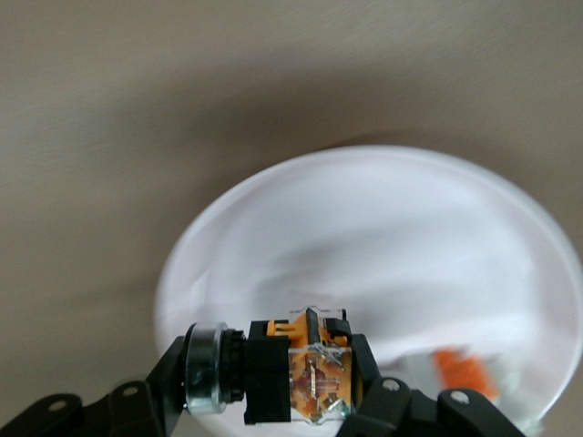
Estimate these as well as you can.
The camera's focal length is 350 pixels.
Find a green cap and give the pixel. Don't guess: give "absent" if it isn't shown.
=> absent
From the camera, how far is the orange switch at pixel 296,364? Measure in centimeters. Answer in a sentence. Don't guess: give "absent" if it isn't shown.
=> The camera is separated from the orange switch at pixel 296,364 by 13.3 centimeters.
Locate a plate and estimate the distance from the camera (centimeters). Don't guess: give "absent" if it isn't shown.
=> 383,228, 15.3 centimeters
Find the distance between pixel 121,393 and the camera. Measure in centimeters. Tell me briefly.
=> The camera sees pixel 121,393 at a depth of 10.8 centimeters.
